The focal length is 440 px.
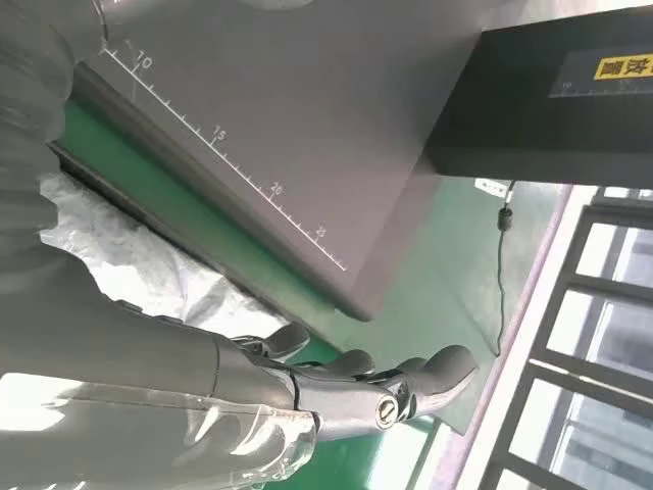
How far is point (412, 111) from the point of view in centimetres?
26.6

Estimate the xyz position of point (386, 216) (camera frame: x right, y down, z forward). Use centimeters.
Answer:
(3.8, -1.8, 27.4)

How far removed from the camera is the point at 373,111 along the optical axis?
0.814ft

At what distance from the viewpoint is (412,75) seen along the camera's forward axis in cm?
25.9

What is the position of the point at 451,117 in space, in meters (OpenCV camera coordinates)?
(0.082, -0.083, 0.284)

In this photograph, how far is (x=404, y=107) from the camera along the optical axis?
0.262 meters

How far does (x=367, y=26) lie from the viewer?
232mm

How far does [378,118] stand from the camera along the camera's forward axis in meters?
0.251

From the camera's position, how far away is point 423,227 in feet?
0.984

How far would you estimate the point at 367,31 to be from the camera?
0.764 feet

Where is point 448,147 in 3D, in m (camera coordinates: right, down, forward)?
(0.079, -0.063, 0.278)

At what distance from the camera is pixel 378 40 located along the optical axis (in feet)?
0.782
